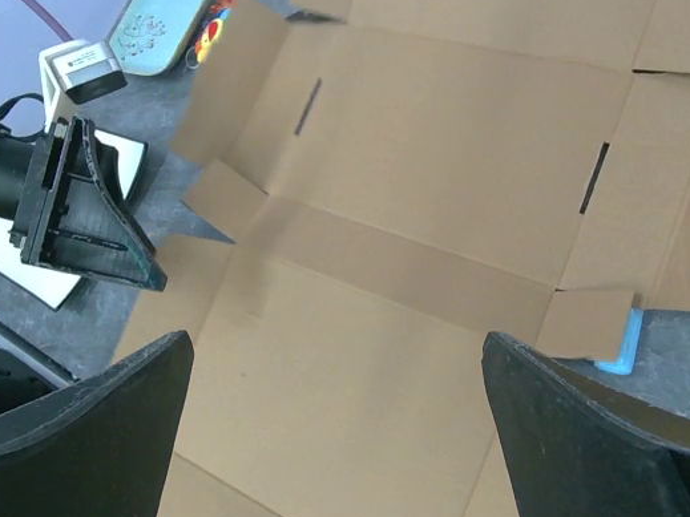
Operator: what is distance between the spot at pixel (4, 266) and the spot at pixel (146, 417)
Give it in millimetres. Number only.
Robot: 629
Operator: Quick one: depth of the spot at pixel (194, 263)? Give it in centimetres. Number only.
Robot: 53.0
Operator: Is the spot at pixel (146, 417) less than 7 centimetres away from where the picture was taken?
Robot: no
